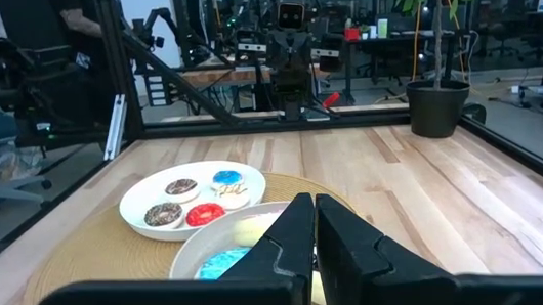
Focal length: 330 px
Of the two, the spot at pixel (496, 173) and the spot at pixel (518, 222), the farther is the spot at pixel (496, 173).
From the viewpoint of this photo, the spot at pixel (67, 92) is 844mm away.
Taking the spot at pixel (99, 137) as the reference, the spot at pixel (528, 136) is farther away by 2166mm.
The camera's distance to the spot at pixel (356, 10) comes out to 3641mm.
The Euclidean distance from the spot at pixel (528, 136) to the spot at pixel (356, 10) measures 2134mm.
